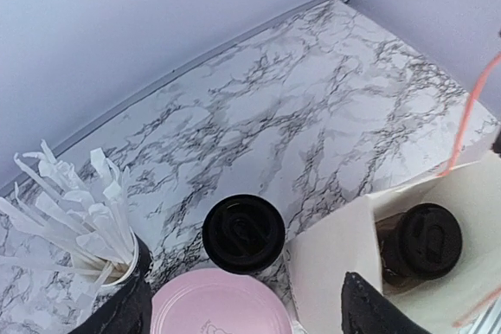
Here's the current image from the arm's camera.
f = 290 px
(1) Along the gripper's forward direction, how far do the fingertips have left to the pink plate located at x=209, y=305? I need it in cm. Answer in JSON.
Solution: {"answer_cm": 16}
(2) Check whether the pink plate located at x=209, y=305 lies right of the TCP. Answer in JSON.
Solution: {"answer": false}
